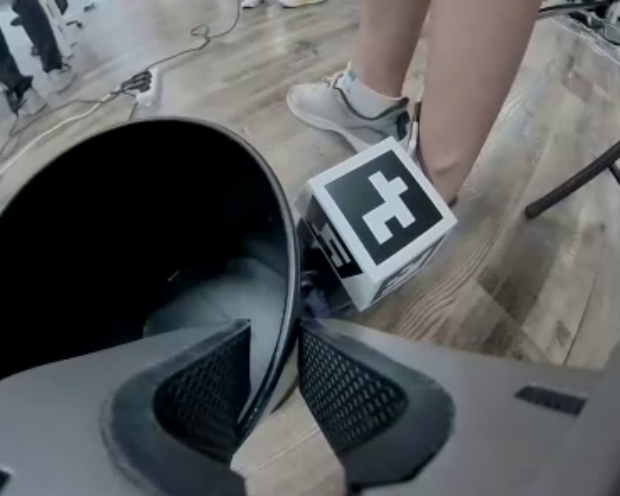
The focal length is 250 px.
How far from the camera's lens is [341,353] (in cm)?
9.2

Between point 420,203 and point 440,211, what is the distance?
13mm

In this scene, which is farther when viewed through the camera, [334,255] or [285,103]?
[285,103]

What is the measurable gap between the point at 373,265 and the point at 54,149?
933 mm

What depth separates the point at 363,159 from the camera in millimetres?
140

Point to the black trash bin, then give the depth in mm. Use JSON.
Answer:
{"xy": [112, 274], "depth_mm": 193}

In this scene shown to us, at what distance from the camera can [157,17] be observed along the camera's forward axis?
102.2cm

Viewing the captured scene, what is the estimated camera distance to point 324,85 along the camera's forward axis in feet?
1.541

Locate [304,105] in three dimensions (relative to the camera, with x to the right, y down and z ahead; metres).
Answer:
(-0.007, -0.311, 0.503)

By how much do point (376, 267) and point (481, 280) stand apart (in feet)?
1.029

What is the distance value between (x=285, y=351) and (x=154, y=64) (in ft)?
3.571

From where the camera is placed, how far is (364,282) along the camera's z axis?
0.462ft

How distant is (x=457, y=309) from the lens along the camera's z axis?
33.7 cm

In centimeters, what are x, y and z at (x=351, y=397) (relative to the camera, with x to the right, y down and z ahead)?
(1.5, 5.4, 8.9)

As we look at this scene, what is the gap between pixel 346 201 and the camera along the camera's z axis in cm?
13.5

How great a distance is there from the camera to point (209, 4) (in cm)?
102.9

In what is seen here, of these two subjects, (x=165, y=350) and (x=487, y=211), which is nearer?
(x=165, y=350)

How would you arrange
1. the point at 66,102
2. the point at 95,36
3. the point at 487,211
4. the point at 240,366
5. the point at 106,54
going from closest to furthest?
the point at 240,366, the point at 487,211, the point at 66,102, the point at 106,54, the point at 95,36
